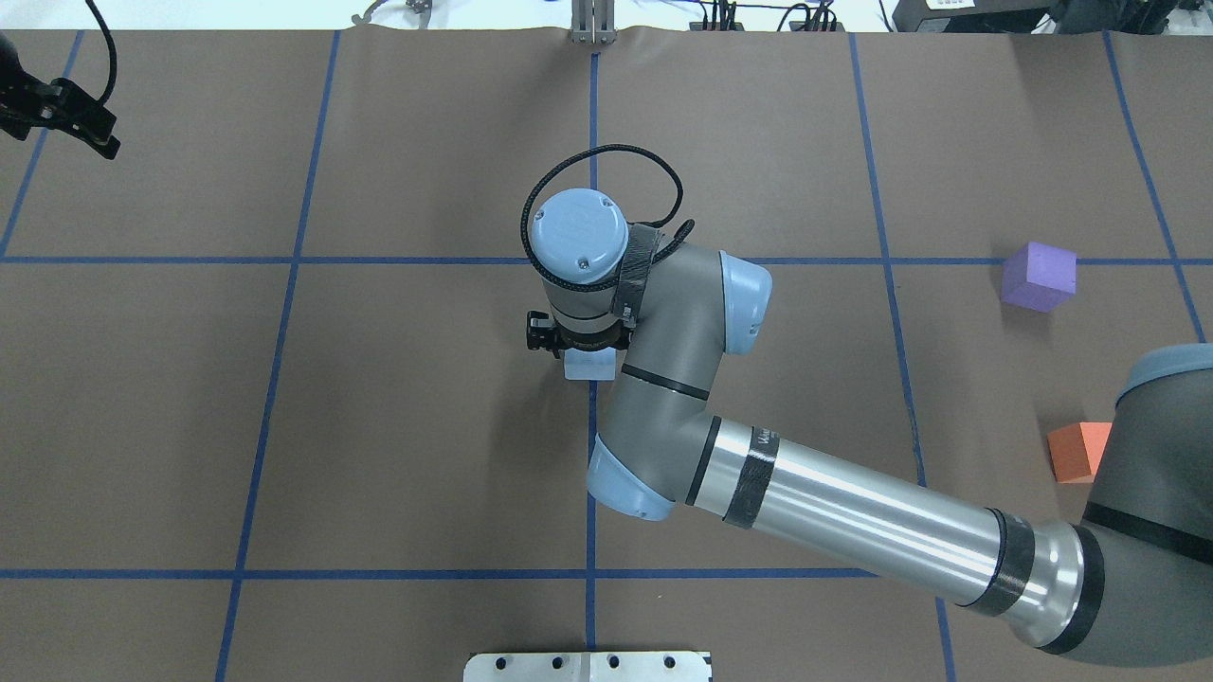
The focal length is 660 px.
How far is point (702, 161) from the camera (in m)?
0.961
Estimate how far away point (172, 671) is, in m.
0.712
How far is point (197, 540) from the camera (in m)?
0.762
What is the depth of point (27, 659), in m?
0.710
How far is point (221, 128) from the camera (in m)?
0.971
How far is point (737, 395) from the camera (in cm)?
83.8
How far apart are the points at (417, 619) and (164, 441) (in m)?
0.379
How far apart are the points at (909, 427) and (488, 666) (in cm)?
56.8
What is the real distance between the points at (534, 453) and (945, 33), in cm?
91.9
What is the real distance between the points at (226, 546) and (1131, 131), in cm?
135.1
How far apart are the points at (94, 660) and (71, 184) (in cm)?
63.6
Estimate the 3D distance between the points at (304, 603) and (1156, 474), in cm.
79.9
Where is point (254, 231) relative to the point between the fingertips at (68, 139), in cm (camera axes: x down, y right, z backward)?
5.2, 5.7, -24.1
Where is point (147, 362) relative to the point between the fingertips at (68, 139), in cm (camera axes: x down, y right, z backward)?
22.8, -4.1, -17.2
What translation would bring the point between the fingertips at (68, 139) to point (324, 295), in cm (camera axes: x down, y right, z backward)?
14.1, 16.3, -21.6
